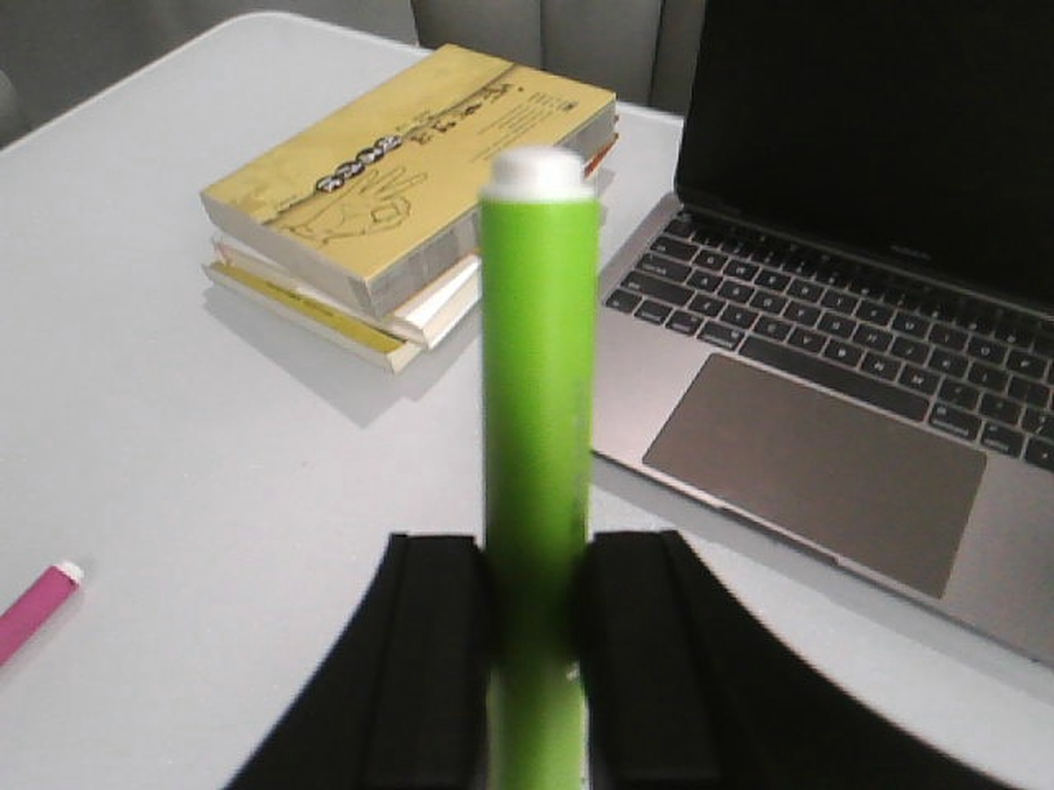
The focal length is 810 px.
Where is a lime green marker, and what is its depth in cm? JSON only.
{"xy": [539, 231], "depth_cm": 8.9}
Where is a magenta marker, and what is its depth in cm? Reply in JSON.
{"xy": [60, 580], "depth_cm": 35.9}
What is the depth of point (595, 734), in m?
0.087
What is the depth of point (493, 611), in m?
0.109
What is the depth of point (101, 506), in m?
0.404
